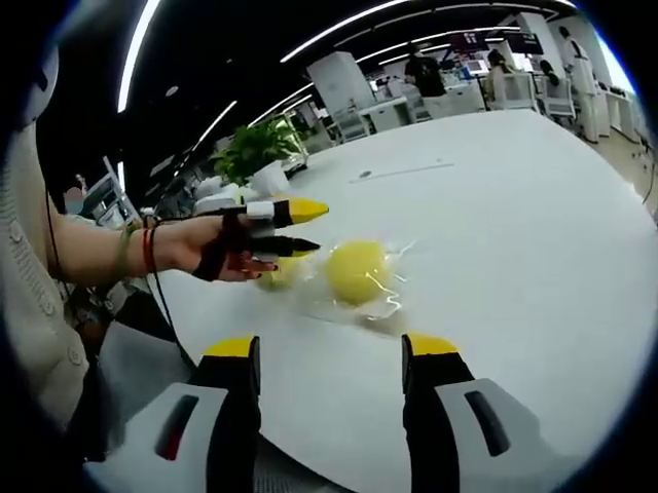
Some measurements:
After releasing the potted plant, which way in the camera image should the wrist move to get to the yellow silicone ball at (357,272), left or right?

right

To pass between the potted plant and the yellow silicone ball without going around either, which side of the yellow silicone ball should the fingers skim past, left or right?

left

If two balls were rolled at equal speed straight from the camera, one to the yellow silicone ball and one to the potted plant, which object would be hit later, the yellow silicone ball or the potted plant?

the potted plant

